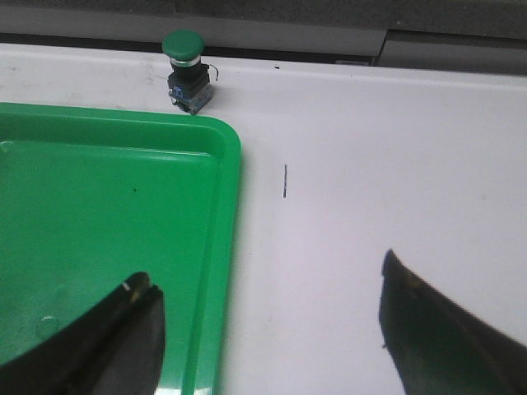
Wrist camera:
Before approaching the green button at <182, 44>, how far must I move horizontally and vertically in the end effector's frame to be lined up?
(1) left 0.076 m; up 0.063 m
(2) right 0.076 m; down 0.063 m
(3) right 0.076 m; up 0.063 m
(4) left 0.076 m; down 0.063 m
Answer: 1
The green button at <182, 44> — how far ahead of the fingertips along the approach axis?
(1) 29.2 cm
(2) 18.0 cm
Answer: 1
